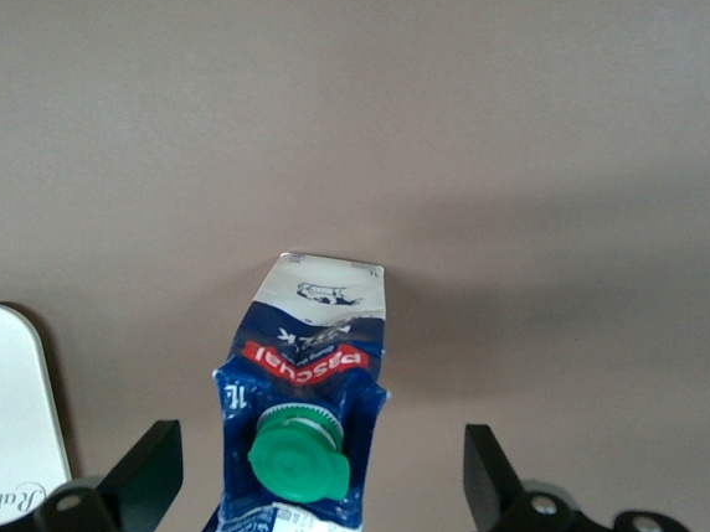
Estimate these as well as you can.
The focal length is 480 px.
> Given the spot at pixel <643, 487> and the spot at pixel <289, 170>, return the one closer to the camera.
Checking the spot at pixel <643, 487> against the spot at pixel <289, 170>, the one with less depth is the spot at pixel <289, 170>.
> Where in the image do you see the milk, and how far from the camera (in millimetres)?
<301, 383>, 180 millimeters
